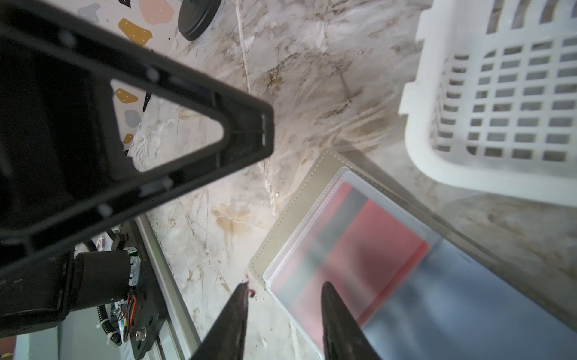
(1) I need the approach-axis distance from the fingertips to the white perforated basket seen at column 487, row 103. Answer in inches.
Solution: 2.0
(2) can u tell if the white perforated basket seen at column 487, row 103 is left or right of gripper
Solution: right
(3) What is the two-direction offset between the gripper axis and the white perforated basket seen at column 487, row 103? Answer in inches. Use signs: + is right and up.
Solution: [4.2, 2.9]
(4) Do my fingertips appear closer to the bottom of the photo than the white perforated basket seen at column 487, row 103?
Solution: yes
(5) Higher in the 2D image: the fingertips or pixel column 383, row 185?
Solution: pixel column 383, row 185
